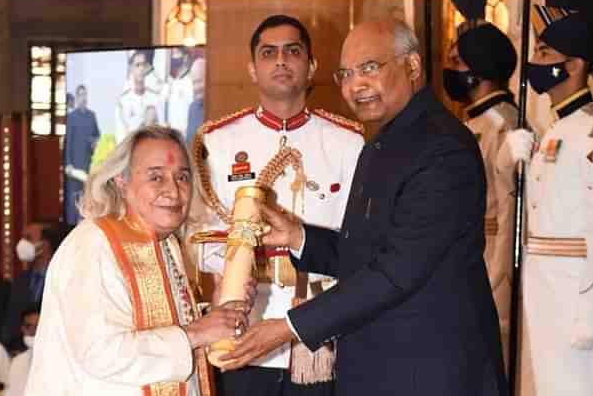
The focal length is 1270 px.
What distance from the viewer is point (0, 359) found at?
7249 mm

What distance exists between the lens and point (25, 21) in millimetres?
13670

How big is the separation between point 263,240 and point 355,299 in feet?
1.82

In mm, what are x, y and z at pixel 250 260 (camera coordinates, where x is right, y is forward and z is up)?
(-132, 3642, -179)

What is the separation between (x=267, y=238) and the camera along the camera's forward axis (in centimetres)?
407

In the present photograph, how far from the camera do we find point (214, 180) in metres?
4.78

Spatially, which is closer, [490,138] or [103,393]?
[103,393]

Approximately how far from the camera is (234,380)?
15.0ft

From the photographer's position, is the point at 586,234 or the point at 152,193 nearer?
the point at 152,193

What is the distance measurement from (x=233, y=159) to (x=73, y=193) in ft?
12.6

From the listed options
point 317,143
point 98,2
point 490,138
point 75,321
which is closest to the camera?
point 75,321

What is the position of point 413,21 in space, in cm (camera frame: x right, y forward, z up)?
(74, 803, 112)

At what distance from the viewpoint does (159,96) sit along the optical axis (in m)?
8.24

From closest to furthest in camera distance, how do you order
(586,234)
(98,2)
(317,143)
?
(317,143)
(586,234)
(98,2)

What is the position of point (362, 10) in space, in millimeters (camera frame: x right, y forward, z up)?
(459, 8849, 1305)

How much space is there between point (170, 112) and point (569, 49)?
10.3 ft

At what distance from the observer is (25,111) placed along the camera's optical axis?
12947 mm

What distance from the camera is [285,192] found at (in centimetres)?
471

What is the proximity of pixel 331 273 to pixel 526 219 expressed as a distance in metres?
2.52

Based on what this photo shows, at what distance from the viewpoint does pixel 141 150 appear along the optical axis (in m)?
3.51

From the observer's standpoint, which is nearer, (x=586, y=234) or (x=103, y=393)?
(x=103, y=393)

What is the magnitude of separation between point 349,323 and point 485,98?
12.9ft

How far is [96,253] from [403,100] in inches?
40.8
